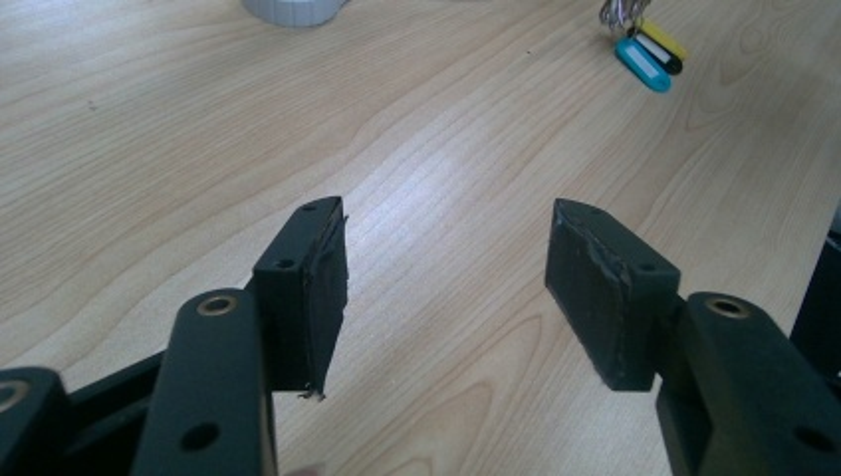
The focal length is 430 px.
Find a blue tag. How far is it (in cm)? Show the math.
Pixel: (631, 54)
Opposite edges: (619, 41), (668, 90)
Apparent size = √((668 - 619)² + (90 - 41)²) = 69 px
Actual size ≈ 4.7 cm
Distance = focal length × actual size / apparent size = 430 × 4.7 / 69 = 29.3 cm
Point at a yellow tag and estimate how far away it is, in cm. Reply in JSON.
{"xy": [649, 28], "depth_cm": 29.7}
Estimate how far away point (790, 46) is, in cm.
35.7
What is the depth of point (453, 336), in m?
0.179
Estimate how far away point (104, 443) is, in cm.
6.1
